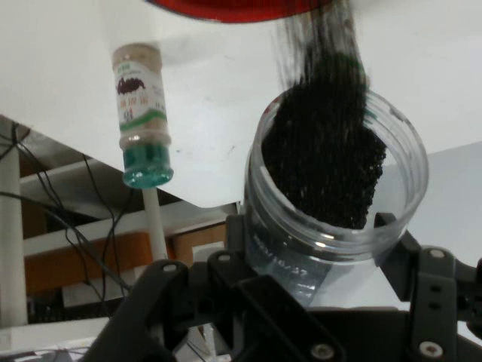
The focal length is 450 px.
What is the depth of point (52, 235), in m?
1.36
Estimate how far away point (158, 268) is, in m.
0.14
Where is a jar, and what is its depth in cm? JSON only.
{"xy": [144, 142], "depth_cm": 32.7}
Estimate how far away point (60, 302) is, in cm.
142.1
